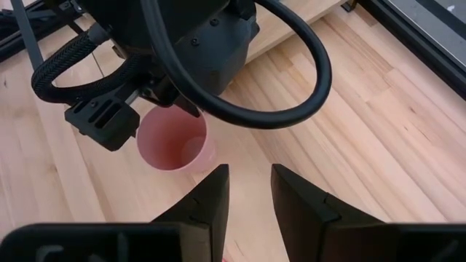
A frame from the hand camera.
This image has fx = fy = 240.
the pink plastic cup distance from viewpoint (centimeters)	31
